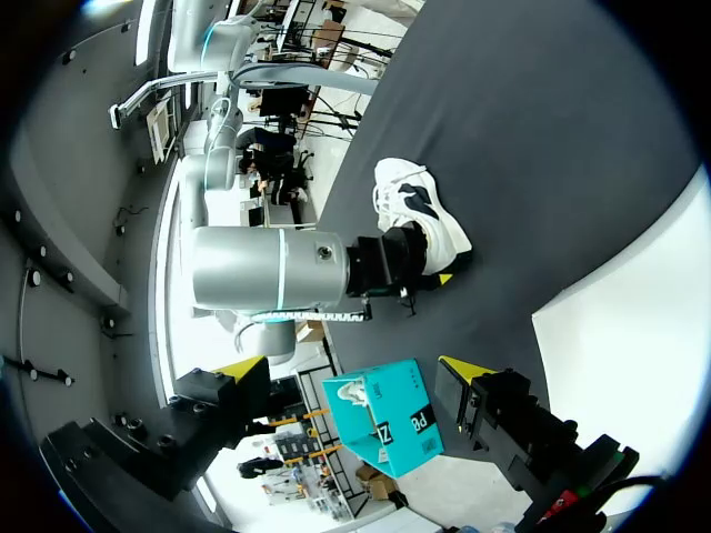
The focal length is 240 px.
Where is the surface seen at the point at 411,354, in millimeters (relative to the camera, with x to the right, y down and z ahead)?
(149, 212, 564)

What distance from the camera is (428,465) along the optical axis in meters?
1.641

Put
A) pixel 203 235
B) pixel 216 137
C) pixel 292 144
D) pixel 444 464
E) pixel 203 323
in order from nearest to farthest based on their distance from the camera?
1. pixel 203 235
2. pixel 216 137
3. pixel 444 464
4. pixel 203 323
5. pixel 292 144

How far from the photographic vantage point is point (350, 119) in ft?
4.722

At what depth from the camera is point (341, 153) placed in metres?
2.427

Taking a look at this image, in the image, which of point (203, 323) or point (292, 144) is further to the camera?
point (292, 144)

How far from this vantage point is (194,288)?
204 millimetres

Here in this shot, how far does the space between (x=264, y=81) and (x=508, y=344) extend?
1.185 metres

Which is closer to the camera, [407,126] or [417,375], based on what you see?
[407,126]

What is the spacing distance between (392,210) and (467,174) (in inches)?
6.05

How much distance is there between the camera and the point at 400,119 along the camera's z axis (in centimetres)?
47.6

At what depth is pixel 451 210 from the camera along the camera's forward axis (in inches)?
15.93

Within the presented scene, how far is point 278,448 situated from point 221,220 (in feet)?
11.984

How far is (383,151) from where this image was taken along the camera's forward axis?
1.833 feet

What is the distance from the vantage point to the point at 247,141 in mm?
3429

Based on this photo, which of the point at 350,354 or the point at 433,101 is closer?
the point at 433,101

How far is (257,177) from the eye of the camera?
3659 millimetres

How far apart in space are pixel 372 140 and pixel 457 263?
436 millimetres

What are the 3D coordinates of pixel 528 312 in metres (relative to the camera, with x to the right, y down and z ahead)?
(0.269, 0.062, 0.284)

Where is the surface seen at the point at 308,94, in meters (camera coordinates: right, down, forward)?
(-0.263, -1.036, 1.065)

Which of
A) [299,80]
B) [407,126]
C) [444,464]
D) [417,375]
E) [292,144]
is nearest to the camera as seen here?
[407,126]

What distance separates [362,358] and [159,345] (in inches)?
116.80

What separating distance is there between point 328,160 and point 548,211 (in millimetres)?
2958
